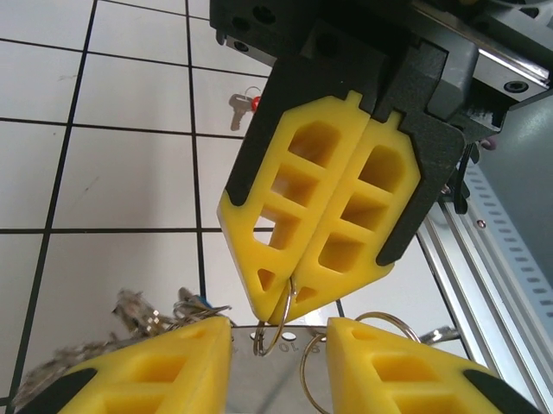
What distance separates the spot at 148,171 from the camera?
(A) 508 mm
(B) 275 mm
B
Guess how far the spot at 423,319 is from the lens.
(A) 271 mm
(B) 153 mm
A
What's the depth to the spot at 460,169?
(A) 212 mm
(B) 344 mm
B
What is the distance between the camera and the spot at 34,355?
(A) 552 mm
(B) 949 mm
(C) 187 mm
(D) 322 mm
C
